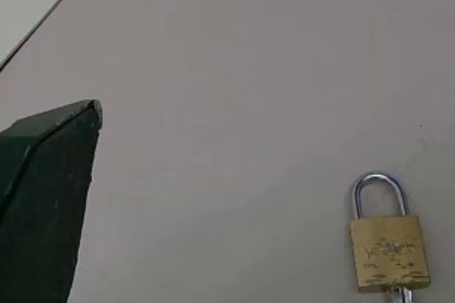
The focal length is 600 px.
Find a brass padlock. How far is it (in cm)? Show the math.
Position in the image: (386, 241)
Endpoints: (355, 263), (425, 252)
Span in the image = √((425 - 355)² + (263 - 252)²) = 71 px
Physical span ≈ 2.2 cm
Distance from the camera = focal length × physical span / span in the image = 600 × 2.2 / 71 = 18.6 cm
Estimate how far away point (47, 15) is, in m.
0.270
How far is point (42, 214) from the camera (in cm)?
7.6
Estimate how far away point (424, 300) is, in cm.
17.8
